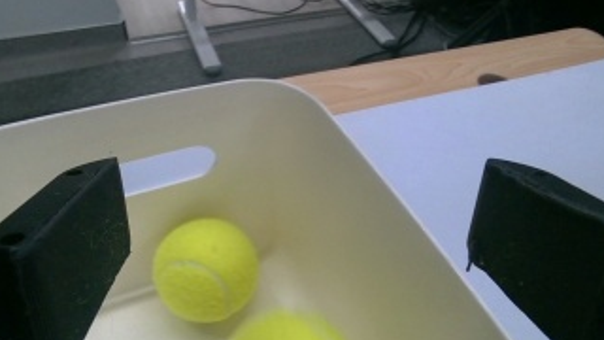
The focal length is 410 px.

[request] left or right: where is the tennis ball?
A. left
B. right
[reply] A
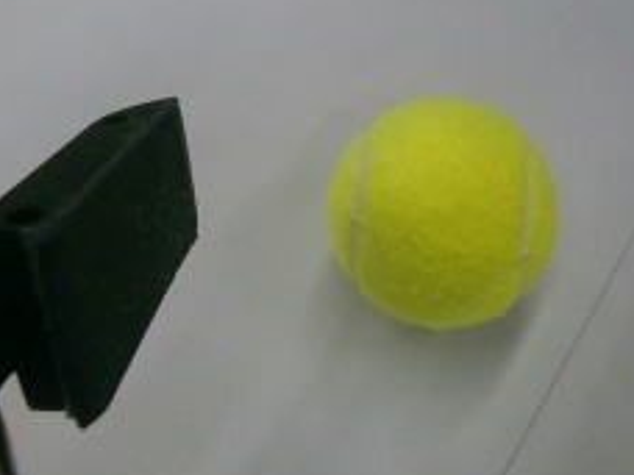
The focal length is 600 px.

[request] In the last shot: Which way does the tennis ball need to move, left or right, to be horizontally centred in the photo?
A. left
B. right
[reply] A
